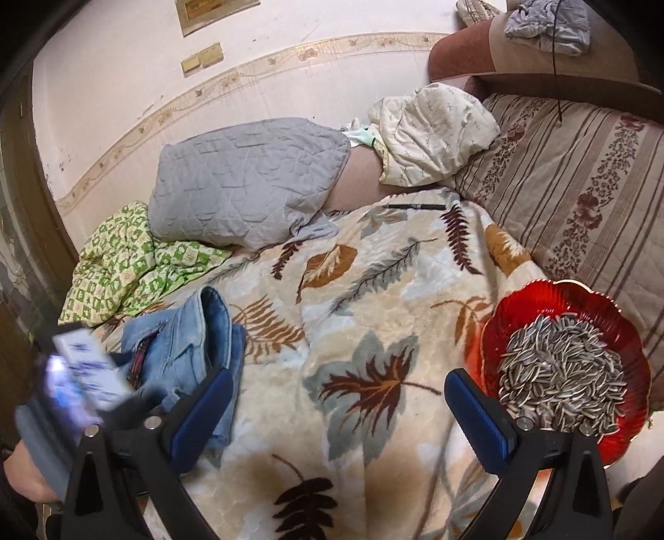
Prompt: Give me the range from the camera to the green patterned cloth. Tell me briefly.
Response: The depth is 53.8 centimeters.

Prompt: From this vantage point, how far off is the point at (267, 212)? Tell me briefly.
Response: Depth: 51.7 centimeters.

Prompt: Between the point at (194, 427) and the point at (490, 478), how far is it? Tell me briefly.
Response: approx 21.1 centimeters

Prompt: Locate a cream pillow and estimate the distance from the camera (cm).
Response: (432, 133), 53.0 centimeters

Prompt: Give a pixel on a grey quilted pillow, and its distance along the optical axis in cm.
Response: (249, 183), 52.9 centimeters

